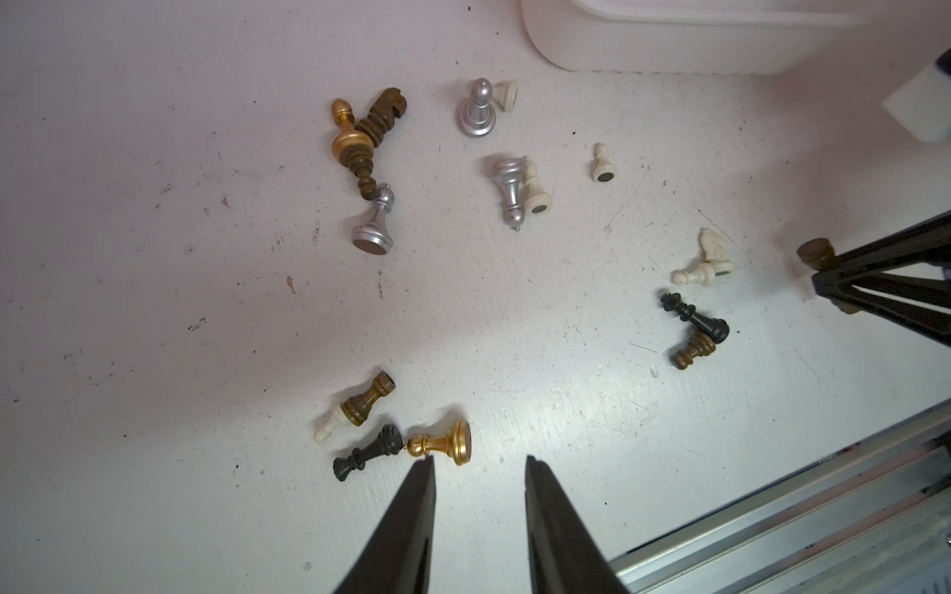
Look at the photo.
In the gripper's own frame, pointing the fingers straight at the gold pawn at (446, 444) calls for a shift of 0.7 inches to the left and 3.2 inches down.
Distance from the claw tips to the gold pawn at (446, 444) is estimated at 4.5 inches.
